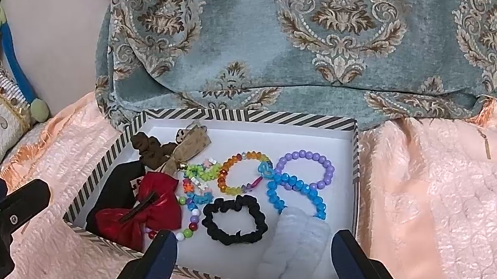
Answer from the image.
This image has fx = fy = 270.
**Is the pale fluffy scrunchie at (292, 256) farther from the camera than the black scrunchie at (242, 201), or is it the other way around?**
The black scrunchie

**Tell me the distance between the camera and the red bow.**
11.0in

**For a two-finger grasp, how wide is the black scrunchie at (242, 201)?**
2.6in

**I'd like to know the distance between the red bow at (162, 213) and the black scrunchie at (242, 201).**
3.5in

